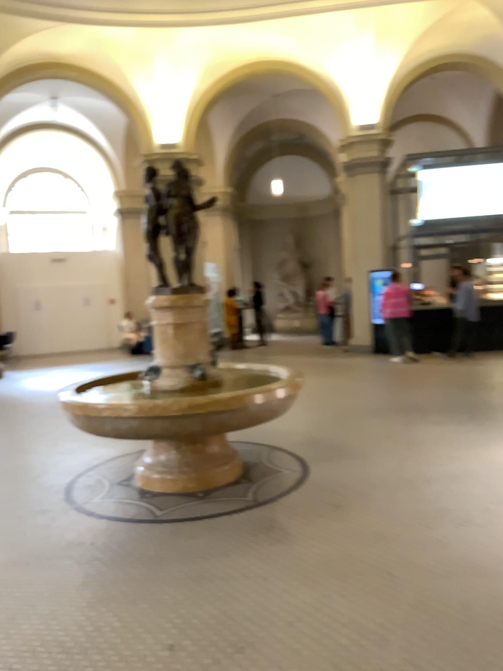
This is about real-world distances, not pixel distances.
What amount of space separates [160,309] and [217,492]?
1.47 meters

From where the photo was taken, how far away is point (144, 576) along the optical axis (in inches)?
118

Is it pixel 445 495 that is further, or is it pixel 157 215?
pixel 157 215

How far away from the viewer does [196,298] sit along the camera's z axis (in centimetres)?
450

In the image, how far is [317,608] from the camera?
2611 mm

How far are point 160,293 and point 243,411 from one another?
4.04ft

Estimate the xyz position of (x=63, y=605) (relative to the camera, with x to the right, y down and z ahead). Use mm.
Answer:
(-927, 1328, 2762)

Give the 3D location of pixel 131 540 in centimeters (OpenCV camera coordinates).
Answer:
(-74, 126, 346)

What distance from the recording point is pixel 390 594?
2.69 m

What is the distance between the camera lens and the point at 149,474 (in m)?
4.30

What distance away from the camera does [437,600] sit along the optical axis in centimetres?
262

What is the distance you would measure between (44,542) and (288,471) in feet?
6.12

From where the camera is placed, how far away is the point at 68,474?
189 inches

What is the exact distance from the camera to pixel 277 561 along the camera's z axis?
10.1 ft

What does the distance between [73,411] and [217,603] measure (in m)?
1.83

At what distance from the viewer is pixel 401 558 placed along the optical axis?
303 cm

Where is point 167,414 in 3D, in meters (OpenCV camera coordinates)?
(-0.55, 0.53, 3.69)

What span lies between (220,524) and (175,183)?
2.63 meters

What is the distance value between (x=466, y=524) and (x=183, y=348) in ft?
7.71
